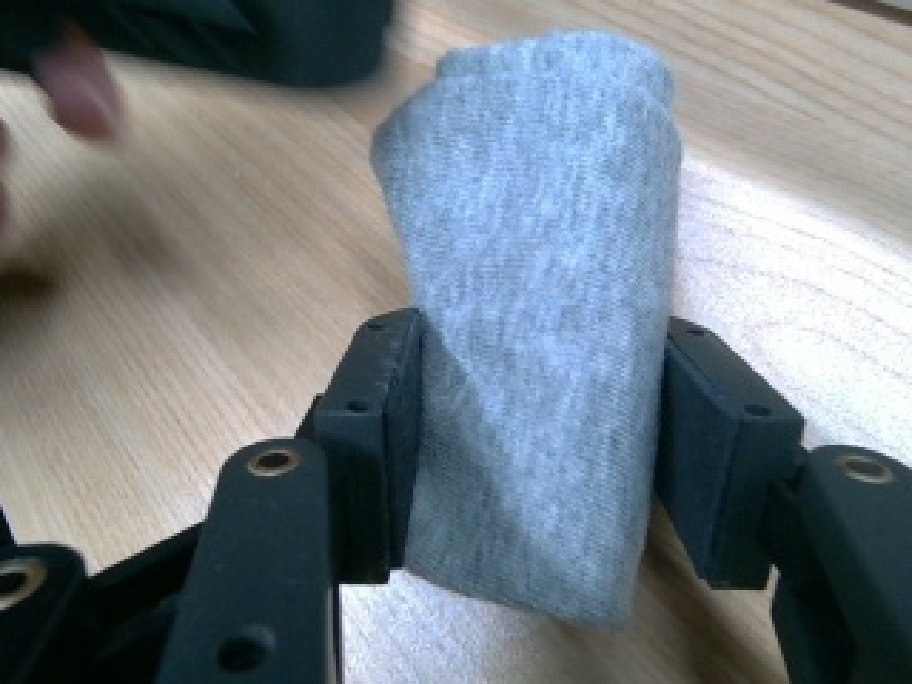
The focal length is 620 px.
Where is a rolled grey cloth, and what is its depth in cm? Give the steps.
Location: (537, 286)
Opposite edges: (527, 41), (527, 608)
Size in the image = 608 - 41 = 567 px
True size ≈ 7.7 cm
Distance from the camera = focal length * true size / size in the image = 620 * 7.7 / 567 = 8.4 cm
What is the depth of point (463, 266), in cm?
8.9
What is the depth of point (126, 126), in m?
0.191
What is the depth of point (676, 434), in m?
0.080
